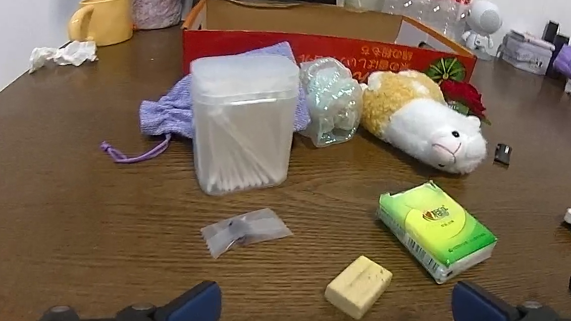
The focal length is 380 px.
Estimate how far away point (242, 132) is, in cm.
22.1
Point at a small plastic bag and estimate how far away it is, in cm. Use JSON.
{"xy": [251, 227], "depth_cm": 21.3}
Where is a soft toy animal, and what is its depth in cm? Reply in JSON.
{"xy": [405, 109], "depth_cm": 29.8}
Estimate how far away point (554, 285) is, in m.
0.218
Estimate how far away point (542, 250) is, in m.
0.247
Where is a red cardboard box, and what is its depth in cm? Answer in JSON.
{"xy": [363, 45], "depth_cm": 36.5}
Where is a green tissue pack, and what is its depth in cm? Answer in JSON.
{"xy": [441, 234], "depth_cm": 21.3}
